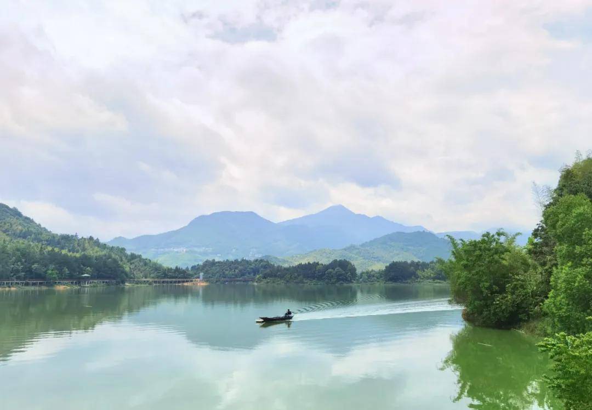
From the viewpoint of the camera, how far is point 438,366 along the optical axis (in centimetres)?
2670

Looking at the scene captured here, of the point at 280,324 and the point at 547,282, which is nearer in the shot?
the point at 547,282

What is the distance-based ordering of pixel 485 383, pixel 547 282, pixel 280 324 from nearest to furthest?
1. pixel 485 383
2. pixel 547 282
3. pixel 280 324

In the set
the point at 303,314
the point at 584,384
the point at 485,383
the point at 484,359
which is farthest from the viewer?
the point at 303,314

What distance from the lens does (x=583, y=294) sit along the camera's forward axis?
23750 millimetres

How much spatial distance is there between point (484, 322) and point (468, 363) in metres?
14.9

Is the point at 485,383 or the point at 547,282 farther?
the point at 547,282

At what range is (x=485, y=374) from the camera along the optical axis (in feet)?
81.9

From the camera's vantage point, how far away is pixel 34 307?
191 ft

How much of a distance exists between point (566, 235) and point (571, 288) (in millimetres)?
4500

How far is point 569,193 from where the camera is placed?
34.6m

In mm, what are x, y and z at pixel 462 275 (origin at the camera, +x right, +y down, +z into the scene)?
(15690, 6643, 39625)

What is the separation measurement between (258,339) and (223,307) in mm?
31197

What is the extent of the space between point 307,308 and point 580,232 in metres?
42.1

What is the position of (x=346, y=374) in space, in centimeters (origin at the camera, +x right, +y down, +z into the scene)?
(294, 985, 2439)

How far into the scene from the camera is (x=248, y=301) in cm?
7800

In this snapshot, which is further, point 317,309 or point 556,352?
point 317,309

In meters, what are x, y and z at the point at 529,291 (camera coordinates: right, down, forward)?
(19.95, 7.38, 35.94)

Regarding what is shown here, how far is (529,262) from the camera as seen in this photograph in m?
39.0

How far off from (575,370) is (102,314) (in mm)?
52090

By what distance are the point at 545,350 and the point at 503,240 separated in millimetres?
44974

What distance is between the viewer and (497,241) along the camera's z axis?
39.6 m

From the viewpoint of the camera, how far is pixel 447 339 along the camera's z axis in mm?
36188
